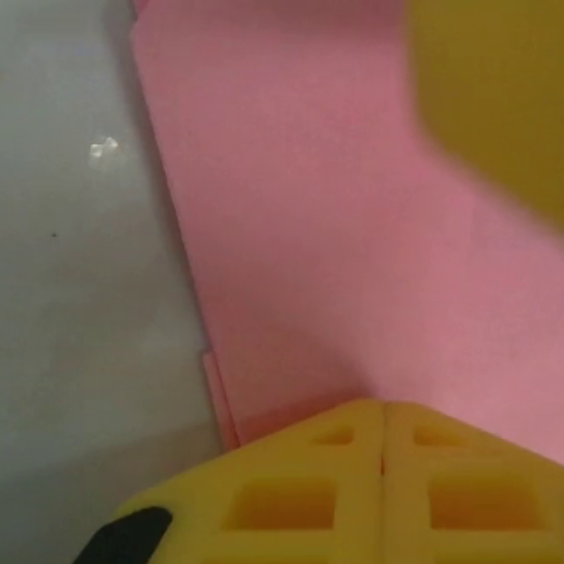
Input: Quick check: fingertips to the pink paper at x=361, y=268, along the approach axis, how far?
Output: 10mm
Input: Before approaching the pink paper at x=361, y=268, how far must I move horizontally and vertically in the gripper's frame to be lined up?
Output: left: 3mm / up: 21mm
